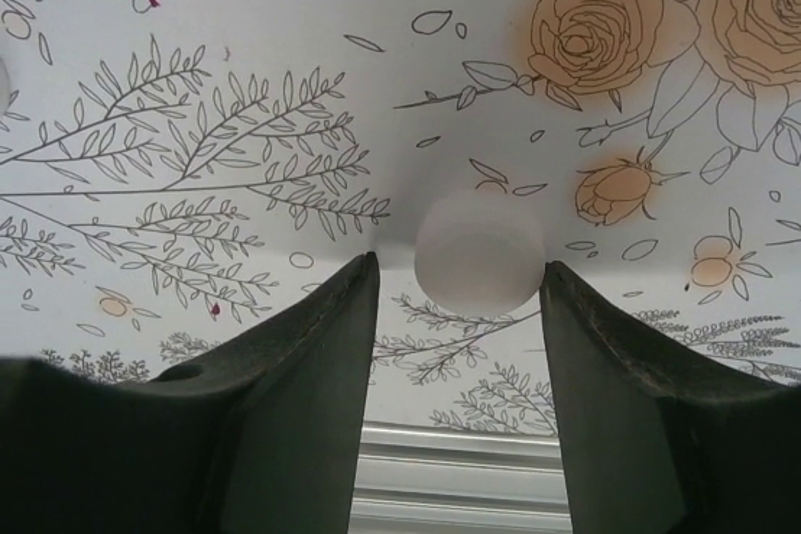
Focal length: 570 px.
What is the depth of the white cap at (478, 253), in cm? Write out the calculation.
Physical size ~ 3.3 cm
Edge pixels: (415, 253), (544, 253)
Size in pixels = 544 - 415 = 129 px
Depth = focal length * physical size / size in pixels = 570 * 3.3 / 129 = 14.6 cm
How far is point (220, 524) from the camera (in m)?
0.061
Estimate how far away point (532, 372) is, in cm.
17.6
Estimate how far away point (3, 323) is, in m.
0.173
